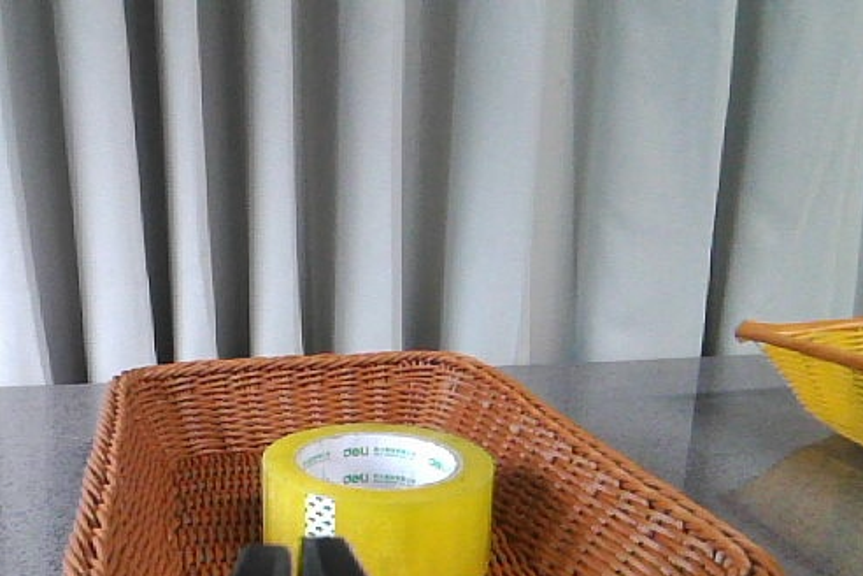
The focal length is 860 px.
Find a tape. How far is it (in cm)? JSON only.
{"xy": [406, 492], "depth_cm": 36.5}
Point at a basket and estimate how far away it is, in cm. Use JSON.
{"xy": [613, 575], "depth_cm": 35.8}
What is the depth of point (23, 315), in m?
0.735
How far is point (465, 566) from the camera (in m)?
0.379
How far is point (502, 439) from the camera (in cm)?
48.8
